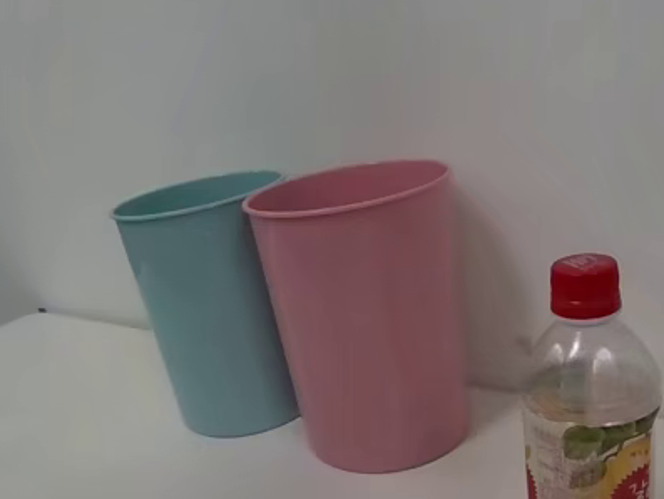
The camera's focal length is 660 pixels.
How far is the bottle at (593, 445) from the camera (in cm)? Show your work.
Actual size: about 6.0 cm
Opposite edges: (524, 439), (651, 451)
Apparent size = sqrt((651 - 524)^2 + (451 - 439)^2) = 128 px
Depth = focal length * actual size / apparent size = 660 * 6.0 / 128 = 30.9 cm
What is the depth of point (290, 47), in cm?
59.6
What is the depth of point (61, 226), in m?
0.965
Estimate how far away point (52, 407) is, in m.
0.763
